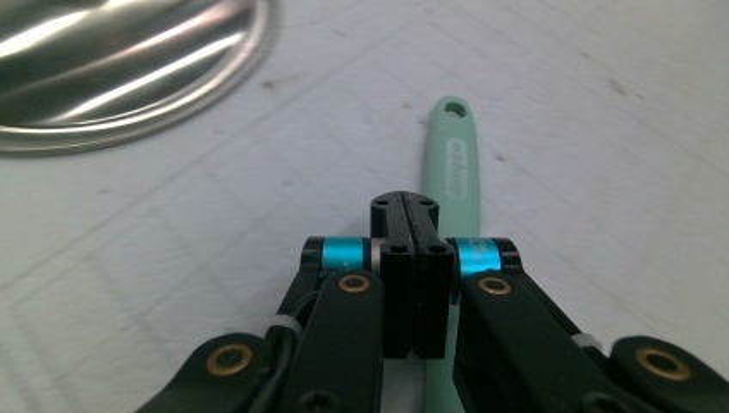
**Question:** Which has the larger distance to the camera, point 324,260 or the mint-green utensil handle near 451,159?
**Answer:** the mint-green utensil handle near 451,159

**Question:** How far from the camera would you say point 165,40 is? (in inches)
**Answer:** 5.3 inches

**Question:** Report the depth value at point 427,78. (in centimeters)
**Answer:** 15.0 centimeters

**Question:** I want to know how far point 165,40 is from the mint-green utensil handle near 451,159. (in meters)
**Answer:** 0.112 meters

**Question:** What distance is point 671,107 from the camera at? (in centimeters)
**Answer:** 15.7 centimeters

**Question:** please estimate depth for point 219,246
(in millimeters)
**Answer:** 107 millimeters

